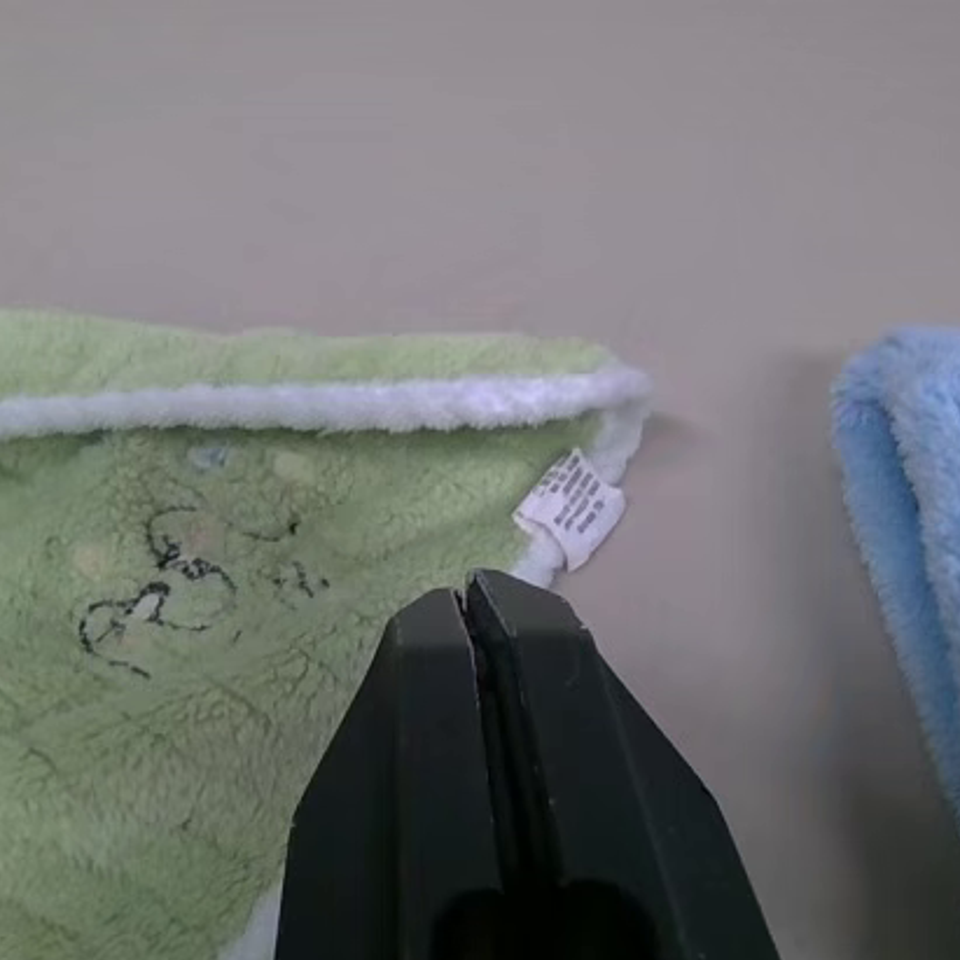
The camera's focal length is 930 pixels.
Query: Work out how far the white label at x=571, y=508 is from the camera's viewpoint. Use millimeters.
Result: Its depth is about 179 mm.
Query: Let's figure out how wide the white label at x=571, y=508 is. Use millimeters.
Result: 17 mm or so.
